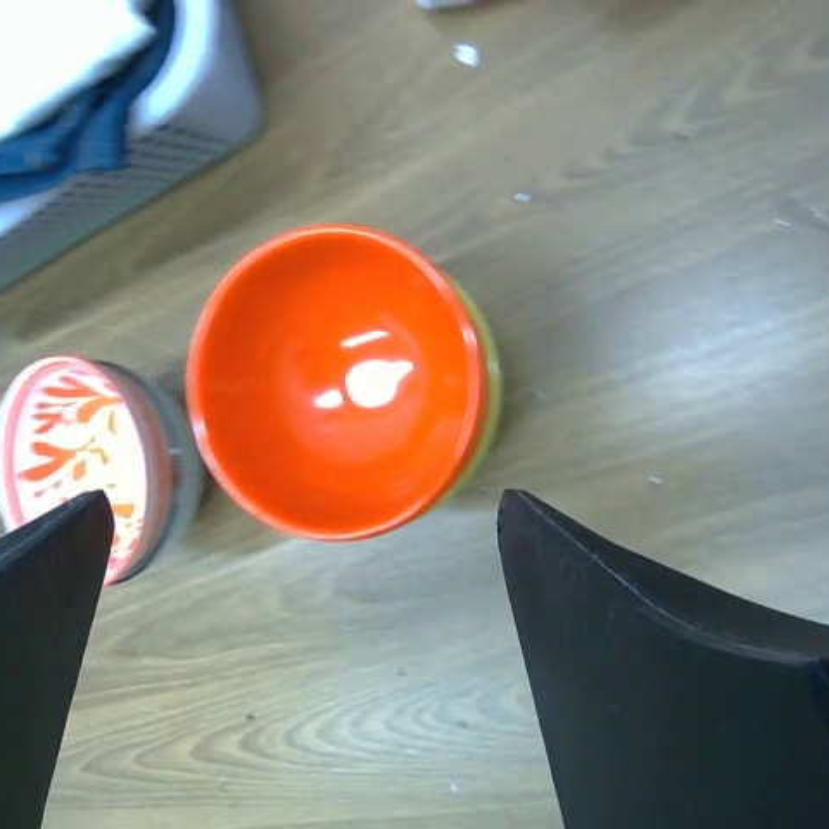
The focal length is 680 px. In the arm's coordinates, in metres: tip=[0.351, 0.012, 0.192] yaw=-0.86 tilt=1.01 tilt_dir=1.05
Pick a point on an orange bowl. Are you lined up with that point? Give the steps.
Orange bowl: at (337, 379)
Spot straight below the gripper: (435, 487)
Offset right in the picture ≈ -0.056 m
Offset up in the picture ≈ 0.043 m
Picture right, in the arm's axes = (cos(yaw), sin(yaw)) = (cos(-0.86), sin(-0.86)) = (0.652, -0.758)
Picture up, in the arm's axes = (-sin(yaw), cos(yaw)) = (0.758, 0.652)
Move = offset right * picture right + offset up * picture up = -0.056 * (0.652, -0.758) + 0.043 * (0.758, 0.652) = (-0.004, 0.070) m
Goal = tip + move = (0.351, 0.012) + (-0.004, 0.070) = (0.347, 0.082) m
Distance to move = sqrt((-0.004)^2 + 0.070^2) = 0.070 m
Lined up (within 0.02 m)? 0.070 >= 0.02, so no
